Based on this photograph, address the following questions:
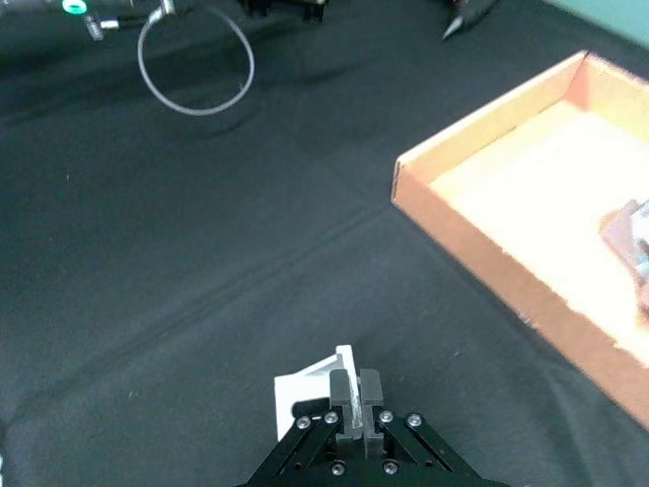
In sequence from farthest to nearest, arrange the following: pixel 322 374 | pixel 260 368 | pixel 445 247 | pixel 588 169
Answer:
pixel 588 169, pixel 445 247, pixel 260 368, pixel 322 374

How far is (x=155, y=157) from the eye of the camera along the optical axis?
1.036ft

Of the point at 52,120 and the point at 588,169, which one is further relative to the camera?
the point at 52,120

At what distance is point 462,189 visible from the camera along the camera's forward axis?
11.35 inches

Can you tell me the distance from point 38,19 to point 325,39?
319 millimetres

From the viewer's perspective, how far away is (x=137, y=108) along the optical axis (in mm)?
350

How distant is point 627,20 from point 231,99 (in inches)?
16.59

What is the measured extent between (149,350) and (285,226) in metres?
0.114

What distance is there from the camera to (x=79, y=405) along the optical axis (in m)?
0.211

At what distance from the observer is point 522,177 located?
0.294 metres

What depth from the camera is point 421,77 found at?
36.9cm

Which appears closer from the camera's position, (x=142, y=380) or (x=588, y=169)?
(x=142, y=380)

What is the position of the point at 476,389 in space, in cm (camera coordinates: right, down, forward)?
(8.1, 7.7, 21.1)

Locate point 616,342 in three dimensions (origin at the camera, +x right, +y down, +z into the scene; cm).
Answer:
(13.7, 4.6, 18.5)

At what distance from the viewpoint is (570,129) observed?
32.2 cm

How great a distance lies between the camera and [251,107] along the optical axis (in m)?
0.349

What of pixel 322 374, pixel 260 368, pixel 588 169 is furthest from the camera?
pixel 588 169

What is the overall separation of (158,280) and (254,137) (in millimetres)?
141

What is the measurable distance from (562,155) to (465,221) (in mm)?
139

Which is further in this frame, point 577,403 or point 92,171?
point 92,171

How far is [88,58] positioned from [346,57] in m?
0.257

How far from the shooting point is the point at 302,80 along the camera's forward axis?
36.8cm

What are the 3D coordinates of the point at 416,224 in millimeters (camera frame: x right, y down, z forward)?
(63, -13, 273)
